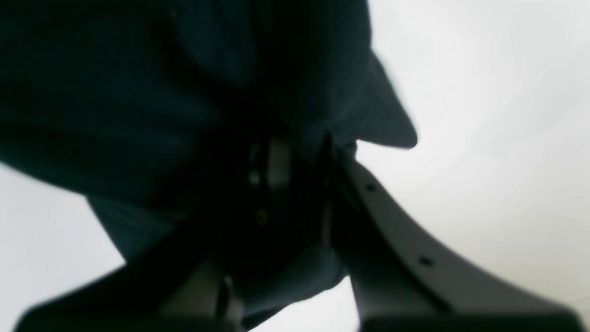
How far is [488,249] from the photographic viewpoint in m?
0.613

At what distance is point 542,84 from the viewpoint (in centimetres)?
37.6

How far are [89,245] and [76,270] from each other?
3.6cm

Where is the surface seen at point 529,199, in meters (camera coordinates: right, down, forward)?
(0.440, 0.063, 0.514)

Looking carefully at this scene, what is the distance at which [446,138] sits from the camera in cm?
45.8

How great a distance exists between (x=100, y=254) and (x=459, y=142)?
23.40 inches

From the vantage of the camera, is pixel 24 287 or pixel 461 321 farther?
pixel 24 287

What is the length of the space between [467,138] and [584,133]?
0.164 meters

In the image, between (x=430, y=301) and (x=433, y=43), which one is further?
(x=433, y=43)

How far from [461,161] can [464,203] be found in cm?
10.5

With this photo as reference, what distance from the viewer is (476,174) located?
19.55 inches

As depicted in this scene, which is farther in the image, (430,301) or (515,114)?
(515,114)

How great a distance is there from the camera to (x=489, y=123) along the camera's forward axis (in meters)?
0.432

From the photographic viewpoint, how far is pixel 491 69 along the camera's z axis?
375 mm

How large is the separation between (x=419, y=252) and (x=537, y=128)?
0.511 meters

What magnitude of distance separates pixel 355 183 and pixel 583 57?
0.463 meters

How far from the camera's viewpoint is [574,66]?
1.164 ft

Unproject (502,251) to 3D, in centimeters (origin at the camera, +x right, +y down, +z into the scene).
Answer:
(45.8, 18.8, 61.1)

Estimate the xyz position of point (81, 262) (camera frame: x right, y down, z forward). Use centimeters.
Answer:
(-31.1, 14.0, 41.7)

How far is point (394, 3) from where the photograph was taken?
0.339 metres

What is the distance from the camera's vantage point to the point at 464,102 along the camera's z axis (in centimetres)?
41.7
